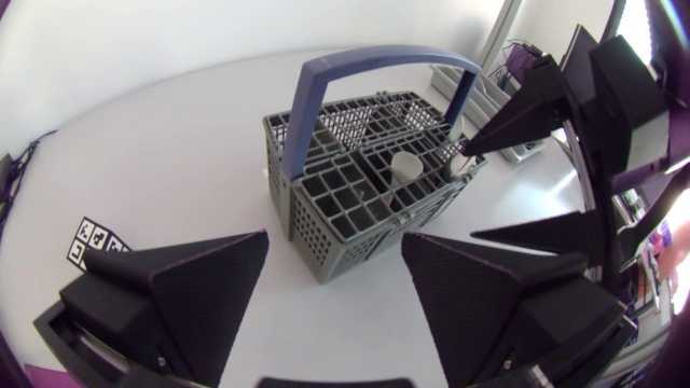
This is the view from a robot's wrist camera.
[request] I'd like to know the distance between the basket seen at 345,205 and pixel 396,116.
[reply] 0.138 metres.
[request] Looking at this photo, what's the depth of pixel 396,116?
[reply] 0.266 metres.
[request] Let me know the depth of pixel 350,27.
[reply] 0.652 metres.
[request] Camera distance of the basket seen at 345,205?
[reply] 0.181 metres.
